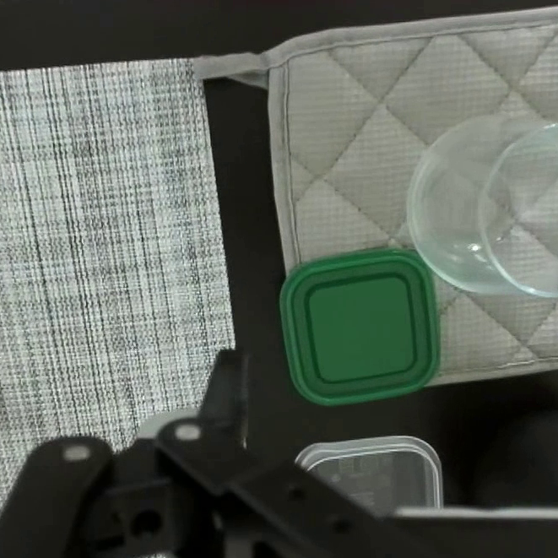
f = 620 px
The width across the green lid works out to 8.7 centimetres.
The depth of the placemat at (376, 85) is 33.3 centimetres.
